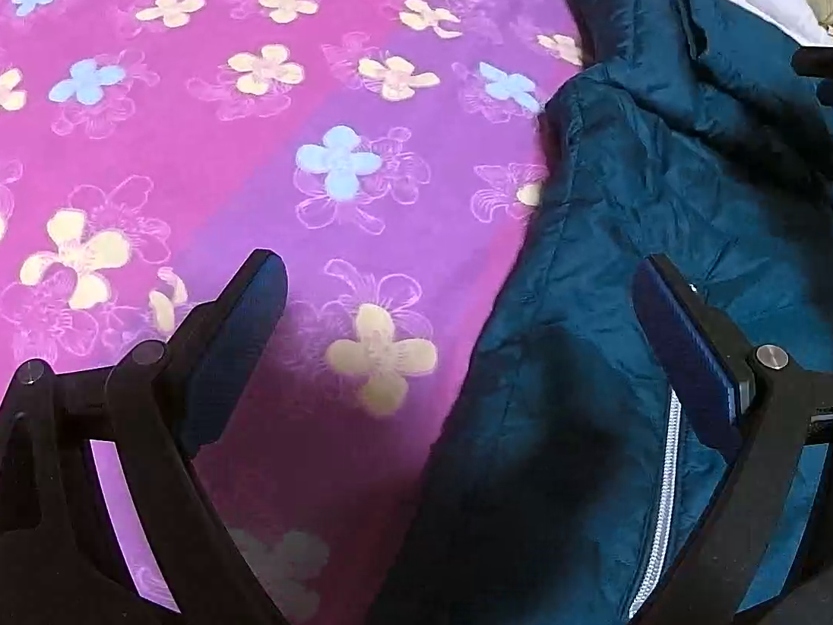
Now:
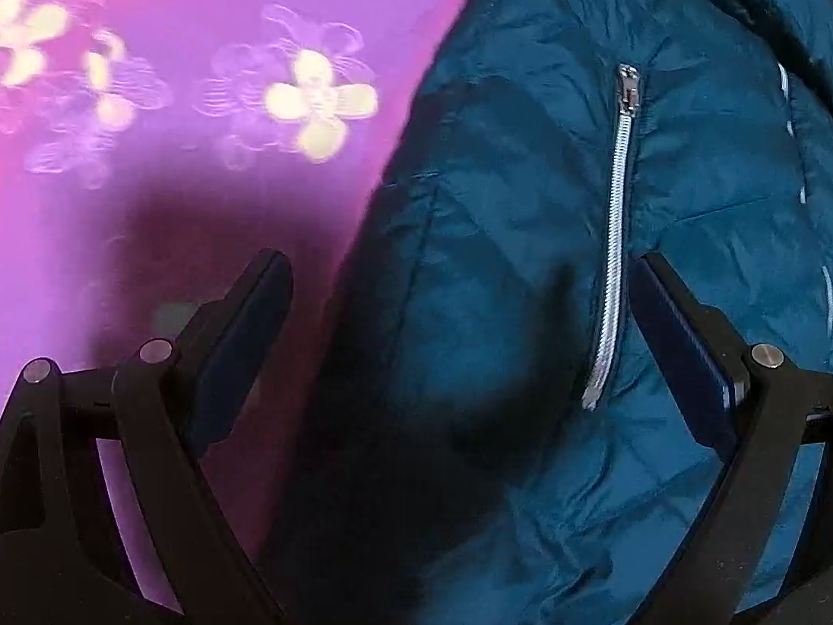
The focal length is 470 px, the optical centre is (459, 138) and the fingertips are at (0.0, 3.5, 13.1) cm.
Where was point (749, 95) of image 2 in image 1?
[810, 279]
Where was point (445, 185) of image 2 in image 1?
[503, 447]
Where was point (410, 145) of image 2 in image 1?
[470, 404]
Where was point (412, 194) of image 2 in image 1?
[472, 451]
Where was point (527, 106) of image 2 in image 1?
[585, 358]
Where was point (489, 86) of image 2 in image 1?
[546, 339]
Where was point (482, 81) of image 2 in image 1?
[540, 334]
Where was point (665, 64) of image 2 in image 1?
[724, 274]
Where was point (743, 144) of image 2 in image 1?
[802, 332]
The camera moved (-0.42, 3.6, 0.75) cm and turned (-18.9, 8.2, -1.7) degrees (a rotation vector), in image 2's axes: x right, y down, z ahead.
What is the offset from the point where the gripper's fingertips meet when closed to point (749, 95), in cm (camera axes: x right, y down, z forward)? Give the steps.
Same point in image 1: (810, 279)
Lens distortion: too large to triangulate
Depth by eye ≈ 23.1 cm
Right of the camera ≈ 16.6 cm
Down from the camera ≈ -2.5 cm
From the fingertips = (right, down, depth) - fingertips = (16.6, -2.5, 23.1) - (0.0, 3.5, 13.1) = (16.6, -6.0, 10.0) cm
If I closed now, would that point be between the fingertips? no
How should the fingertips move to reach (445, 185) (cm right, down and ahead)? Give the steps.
Same point in image 1: (503, 447)
Lens distortion: too large to triangulate
Depth by eye ≈ 14.0 cm
Right of the camera = (x - centre x) * depth / focal length = (445 - 459) * 14.0 / 470 = -0.4 cm
Down from the camera = (y - centre y) * depth / focal length = (185 - 138) * 14.0 / 470 = 1.4 cm
From the fingertips = (right, down, depth) - fingertips = (-0.4, 1.4, 14.0) - (0.0, 3.5, 13.1) = (-0.4, -2.1, 0.9) cm
If I closed now, would that point be between the fingertips? maybe
